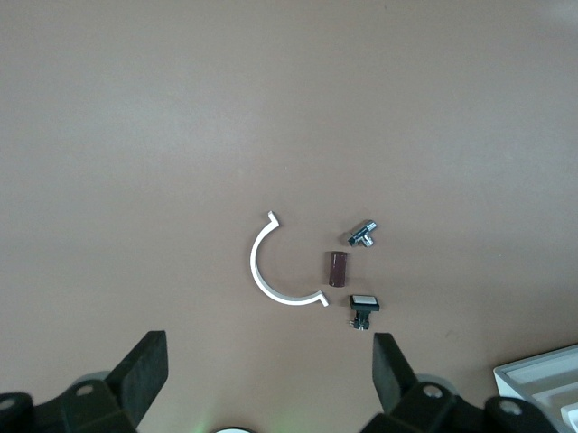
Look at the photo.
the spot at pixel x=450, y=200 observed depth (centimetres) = 64
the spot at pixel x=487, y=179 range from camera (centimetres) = 63
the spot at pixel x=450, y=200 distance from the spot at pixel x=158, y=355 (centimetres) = 61
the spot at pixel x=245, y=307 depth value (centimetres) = 66
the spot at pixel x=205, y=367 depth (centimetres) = 68
